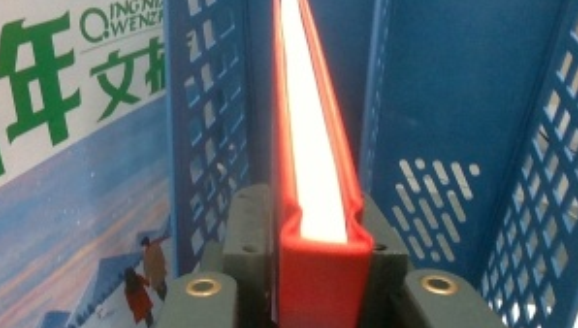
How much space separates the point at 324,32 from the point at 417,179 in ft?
0.372

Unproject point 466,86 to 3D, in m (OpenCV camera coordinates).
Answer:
(0.099, -0.043, 0.245)

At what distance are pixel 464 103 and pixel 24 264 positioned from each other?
0.245 meters

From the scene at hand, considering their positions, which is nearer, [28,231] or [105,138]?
[28,231]

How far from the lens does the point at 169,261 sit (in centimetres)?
28.0

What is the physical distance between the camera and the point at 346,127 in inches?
10.83

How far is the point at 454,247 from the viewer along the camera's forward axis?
307 mm

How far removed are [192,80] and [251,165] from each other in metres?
0.108

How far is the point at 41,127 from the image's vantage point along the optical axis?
7.10 inches

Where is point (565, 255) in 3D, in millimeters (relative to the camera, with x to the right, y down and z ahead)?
(112, 37, 177)

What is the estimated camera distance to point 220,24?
0.221 m

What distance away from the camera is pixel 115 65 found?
0.209 meters

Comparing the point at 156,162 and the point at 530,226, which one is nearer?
the point at 530,226

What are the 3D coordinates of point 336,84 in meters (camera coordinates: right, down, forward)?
(0.028, -0.048, 0.262)

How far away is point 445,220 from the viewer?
0.974ft

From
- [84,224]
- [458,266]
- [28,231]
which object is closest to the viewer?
[28,231]

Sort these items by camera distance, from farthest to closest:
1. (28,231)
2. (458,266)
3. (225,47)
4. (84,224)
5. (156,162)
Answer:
(458,266) → (156,162) → (225,47) → (84,224) → (28,231)

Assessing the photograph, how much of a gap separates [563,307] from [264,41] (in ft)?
0.651

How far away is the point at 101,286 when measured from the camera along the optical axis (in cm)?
22.6

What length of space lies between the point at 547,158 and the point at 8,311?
0.260m

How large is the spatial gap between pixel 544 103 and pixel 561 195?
5.4cm

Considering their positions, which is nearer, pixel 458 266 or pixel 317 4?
pixel 317 4

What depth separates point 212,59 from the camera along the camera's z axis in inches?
8.47
